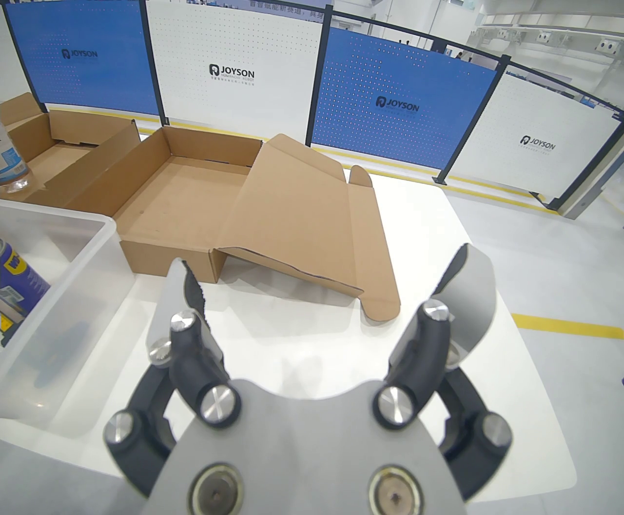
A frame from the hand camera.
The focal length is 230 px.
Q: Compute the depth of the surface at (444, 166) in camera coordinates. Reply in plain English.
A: Relative to the camera, the surface at (444, 166) sits at a depth of 94 in.
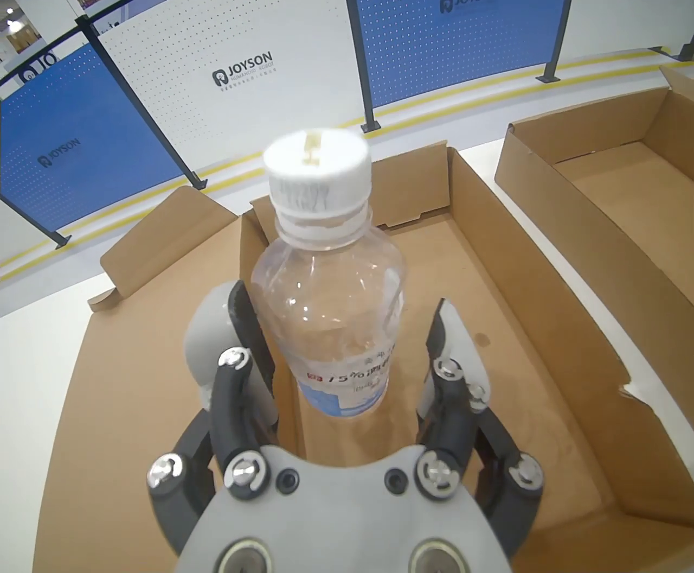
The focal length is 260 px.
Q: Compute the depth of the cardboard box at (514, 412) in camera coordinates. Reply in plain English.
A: Relative to the camera, the cardboard box at (514, 412) sits at a depth of 7 in.
